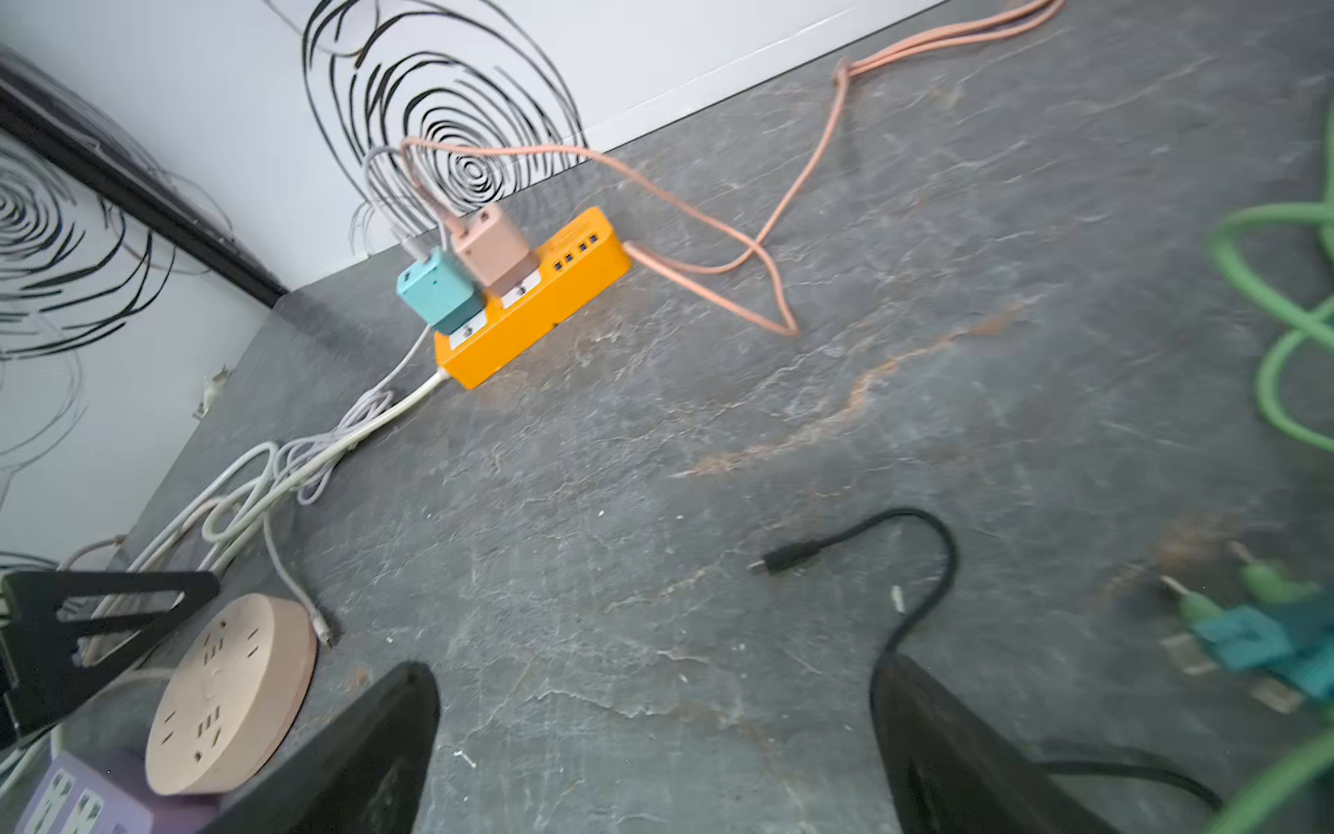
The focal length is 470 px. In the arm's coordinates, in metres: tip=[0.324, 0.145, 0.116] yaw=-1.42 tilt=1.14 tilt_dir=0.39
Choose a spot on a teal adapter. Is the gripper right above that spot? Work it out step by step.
Teal adapter: at (438, 288)
Going straight down, the gripper lands at: (777, 718)
Offset right in the picture ~ -0.183 m
Offset up in the picture ~ 0.243 m
Picture right, in the arm's axes = (cos(yaw), sin(yaw)) = (cos(-1.42), sin(-1.42)) = (0.150, -0.989)
Picture up, in the arm's axes = (-sin(yaw), cos(yaw)) = (0.989, 0.150)
Move = offset right * picture right + offset up * picture up = -0.183 * (0.150, -0.989) + 0.243 * (0.989, 0.150) = (0.213, 0.217) m
New position = tip + move = (0.324, 0.145) + (0.213, 0.217) = (0.537, 0.362) m
Length of the move = sqrt(0.213**2 + 0.217**2) = 0.304 m
Lined up (within 0.02 m)? 0.304 >= 0.02, so no
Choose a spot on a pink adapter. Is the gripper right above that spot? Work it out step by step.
Pink adapter: at (491, 245)
Going straight down, the gripper lands at: (777, 718)
Offset right in the picture ~ -0.137 m
Offset up in the picture ~ 0.258 m
Picture right, in the arm's axes = (cos(yaw), sin(yaw)) = (cos(-1.42), sin(-1.42)) = (0.150, -0.989)
Picture up, in the arm's axes = (-sin(yaw), cos(yaw)) = (0.989, 0.150)
Move = offset right * picture right + offset up * picture up = -0.137 * (0.150, -0.989) + 0.258 * (0.989, 0.150) = (0.235, 0.174) m
New position = tip + move = (0.324, 0.145) + (0.235, 0.174) = (0.559, 0.319) m
Length of the move = sqrt(0.235**2 + 0.174**2) = 0.292 m
Lined up (within 0.02 m)? 0.292 >= 0.02, so no
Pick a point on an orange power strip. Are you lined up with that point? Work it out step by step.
Orange power strip: at (538, 302)
Going straight down, the gripper lands at: (777, 718)
Offset right in the picture ~ -0.127 m
Offset up in the picture ~ 0.242 m
Picture right, in the arm's axes = (cos(yaw), sin(yaw)) = (cos(-1.42), sin(-1.42)) = (0.150, -0.989)
Picture up, in the arm's axes = (-sin(yaw), cos(yaw)) = (0.989, 0.150)
Move = offset right * picture right + offset up * picture up = -0.127 * (0.150, -0.989) + 0.242 * (0.989, 0.150) = (0.220, 0.162) m
New position = tip + move = (0.324, 0.145) + (0.220, 0.162) = (0.544, 0.307) m
Length of the move = sqrt(0.220**2 + 0.162**2) = 0.273 m
Lined up (within 0.02 m)? 0.273 >= 0.02, so no
